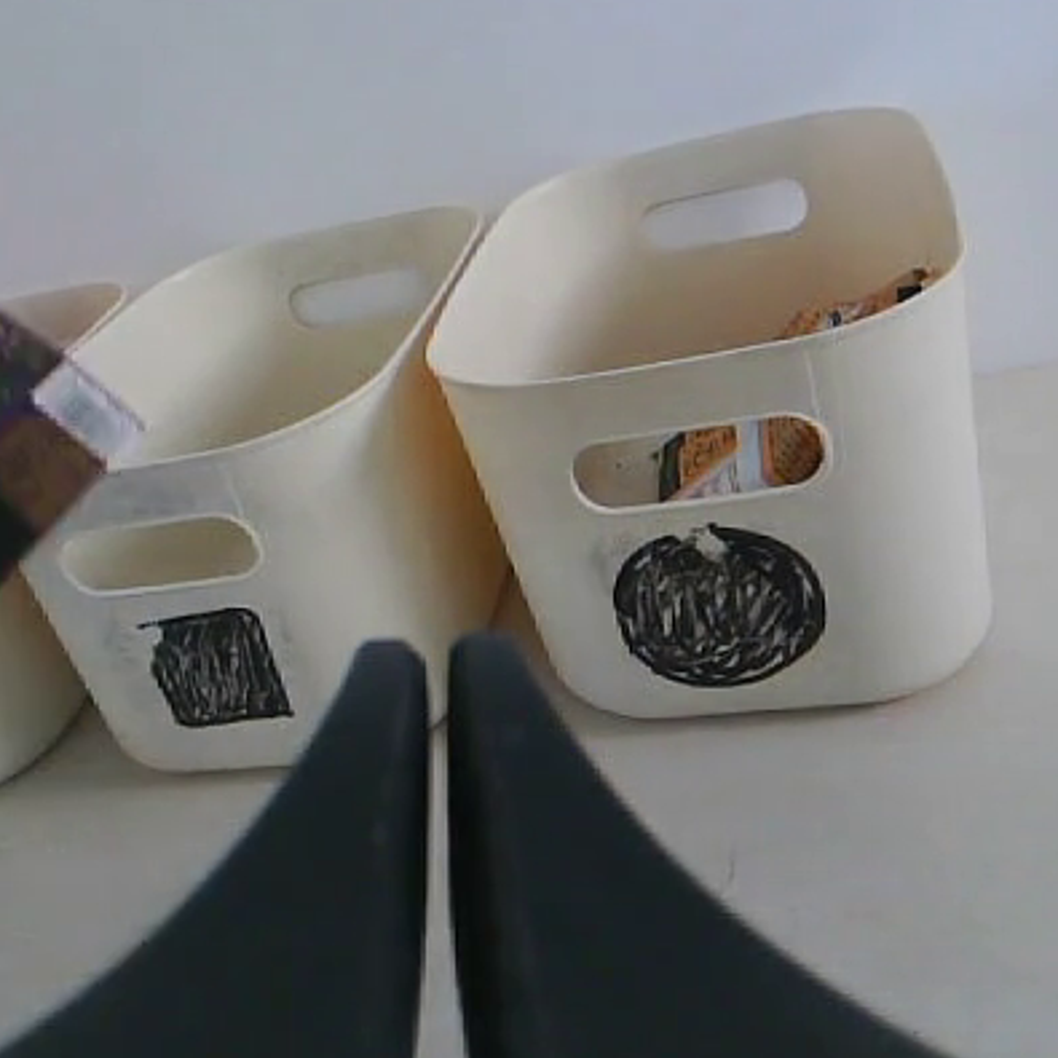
Measure the width of the circle bin @ <593, 344> from the image. Use mm. No need to be exact. Say it as you would aloud.
=> One hundred fifty-six millimetres
Find the distance between the circle bin @ <593, 344> and the camera. Use mm. No need to be exact. Say it as you would aloud.
=> Six hundred thirty-four millimetres
